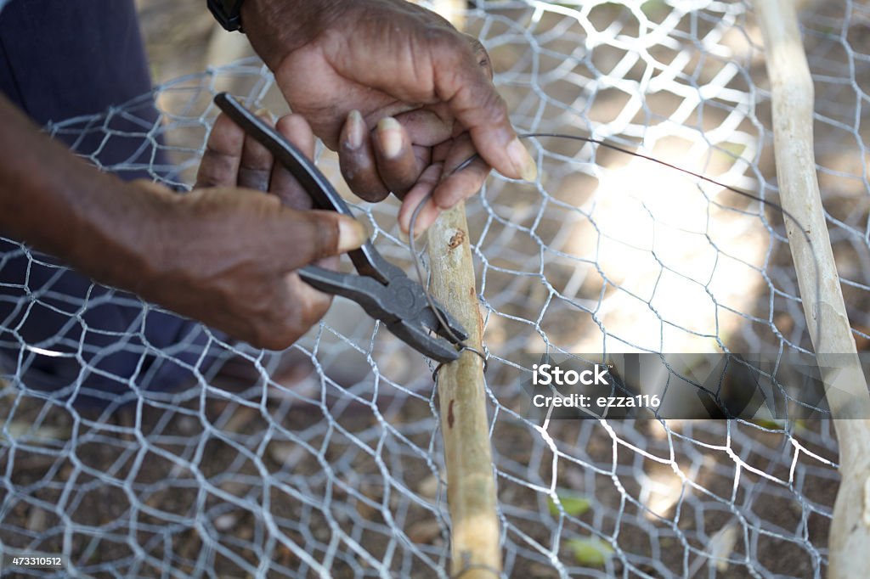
What distance is the pliers from the camera at? (in inches)
Its depth is about 24.3 in.

What distance is the peeled wooden stake located at (x=465, y=407) from the camera at? (in inches)
Its depth is about 24.0 in.

What distance is the surface at (x=460, y=100) from the camera at? (in inches)
Its depth is about 25.9 in.

What distance is the surface at (x=14, y=271) from the camera at? (in inches)
Its depth is about 32.5 in.

